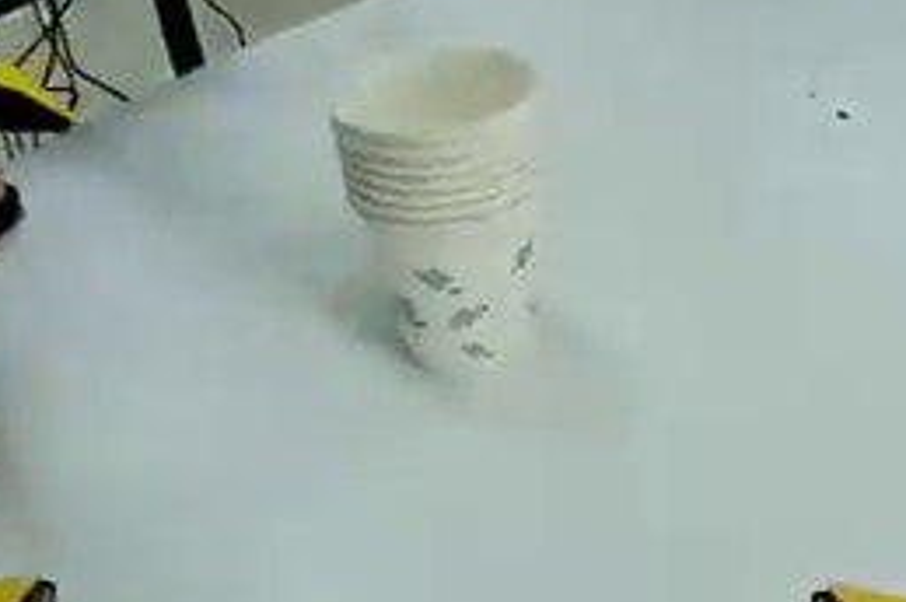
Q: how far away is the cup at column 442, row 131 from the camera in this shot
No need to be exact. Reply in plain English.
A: About 23 centimetres from the camera.
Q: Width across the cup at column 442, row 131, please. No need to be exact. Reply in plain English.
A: Just about 6 centimetres.
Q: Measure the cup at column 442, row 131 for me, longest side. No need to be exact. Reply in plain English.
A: It measures roughly 13 centimetres.
